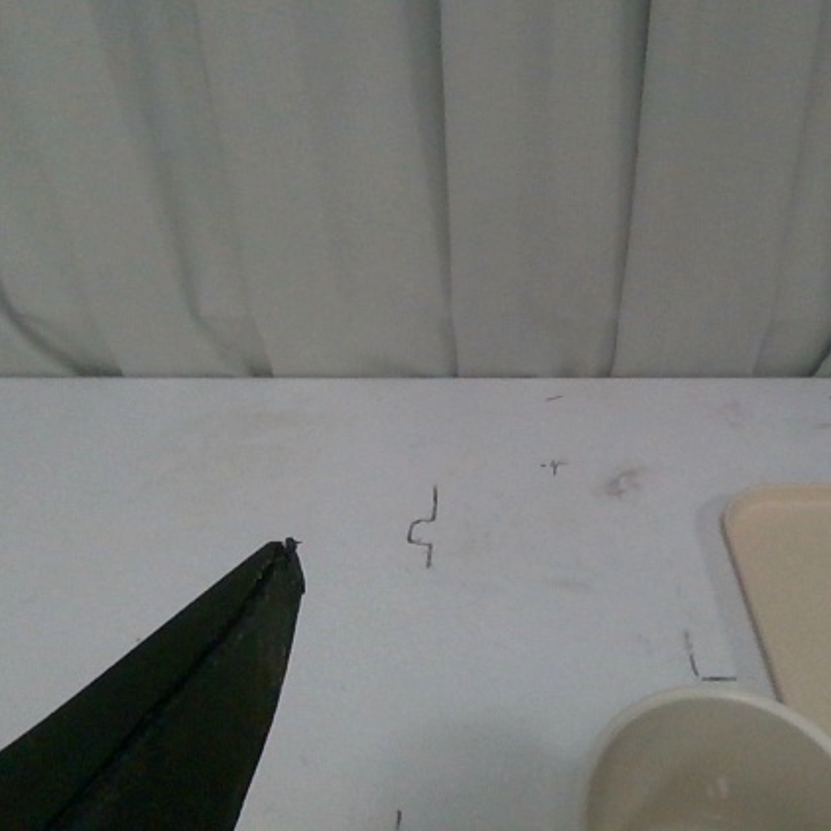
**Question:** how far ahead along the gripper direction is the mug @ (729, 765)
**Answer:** 0.097 m

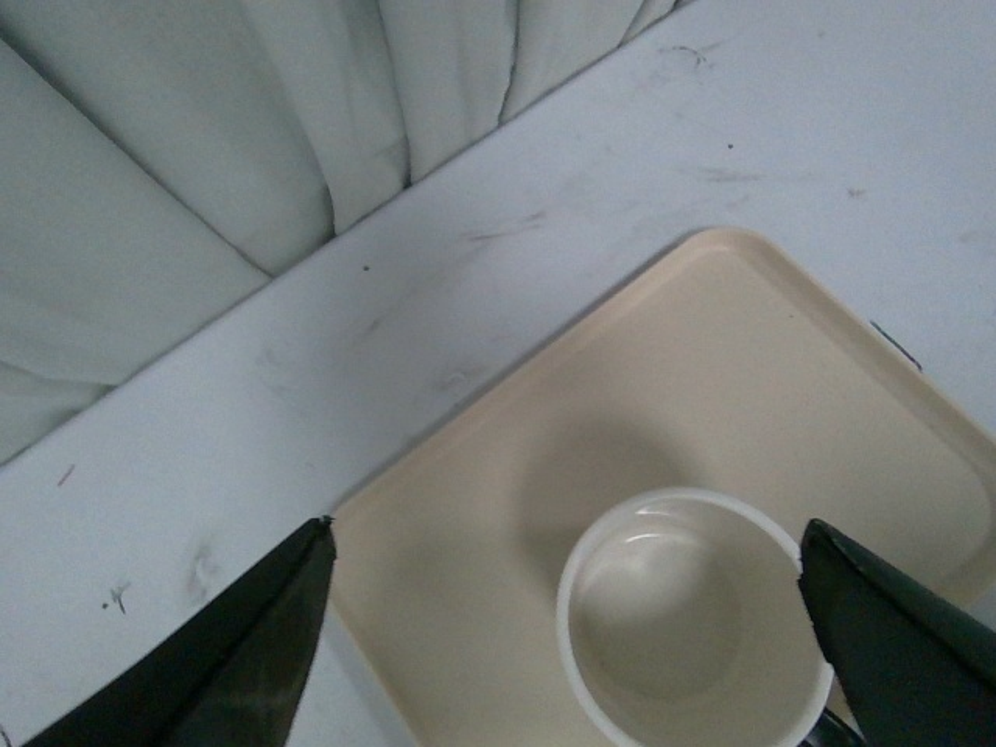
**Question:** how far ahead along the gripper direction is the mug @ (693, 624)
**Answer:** 0.108 m

